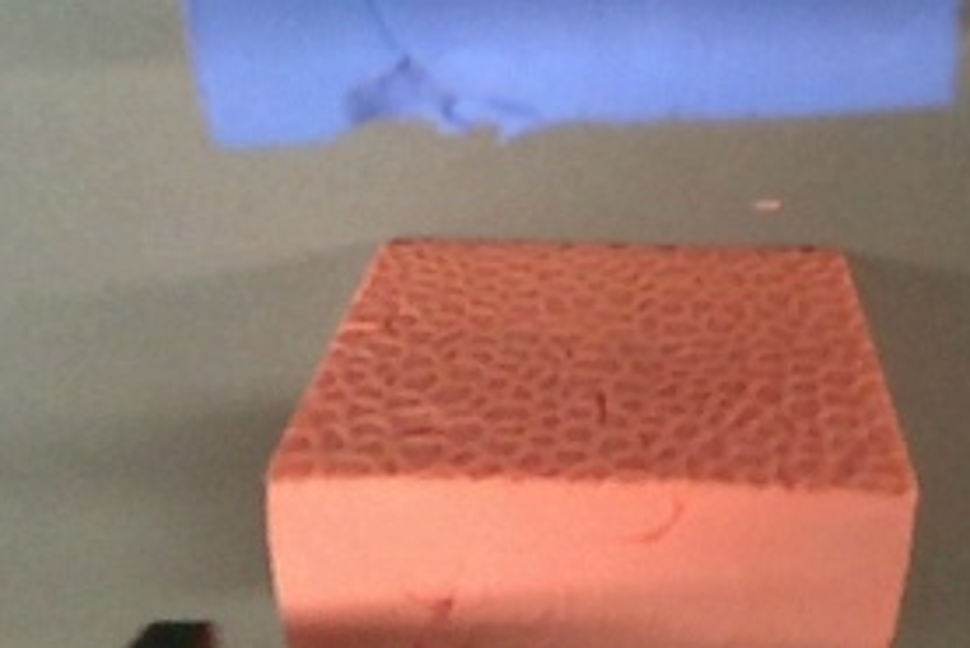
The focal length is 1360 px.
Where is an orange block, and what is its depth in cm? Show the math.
Location: (590, 488)
Endpoints: (283, 618), (889, 625)
Apparent size = sqrt((889 - 283)^2 + (625 - 618)^2) = 606 px
Physical size: about 5.6 cm
Depth = focal length * physical size / apparent size = 1360 * 5.6 / 606 = 12.6 cm
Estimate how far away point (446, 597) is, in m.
0.124
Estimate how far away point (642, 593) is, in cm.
12.5
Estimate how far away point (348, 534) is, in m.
0.121
